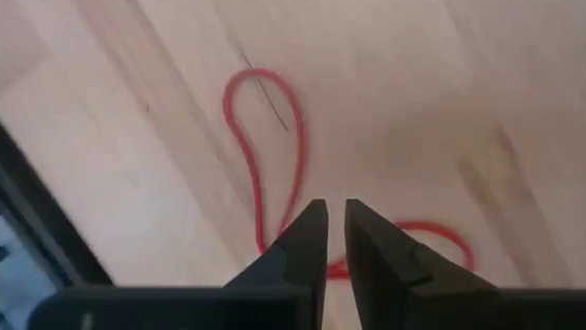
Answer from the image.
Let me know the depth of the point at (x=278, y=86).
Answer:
Approx. 12.6 centimeters.
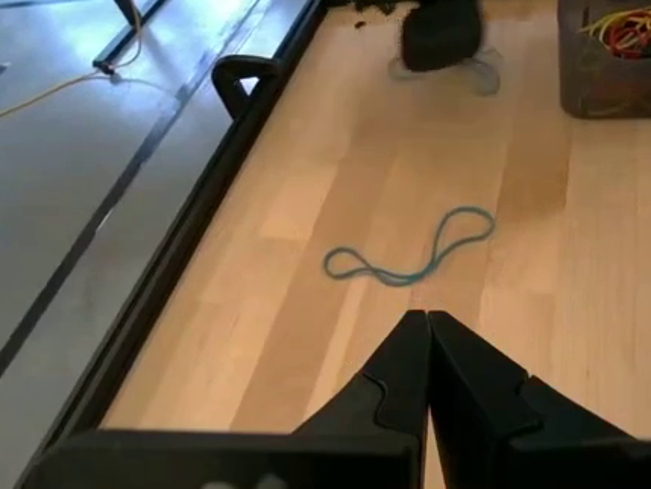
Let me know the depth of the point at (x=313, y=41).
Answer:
Approx. 56.4 centimeters.
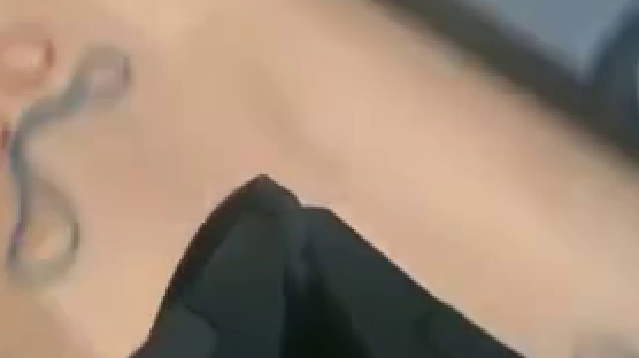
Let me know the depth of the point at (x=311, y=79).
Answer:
Approx. 40.3 centimeters.
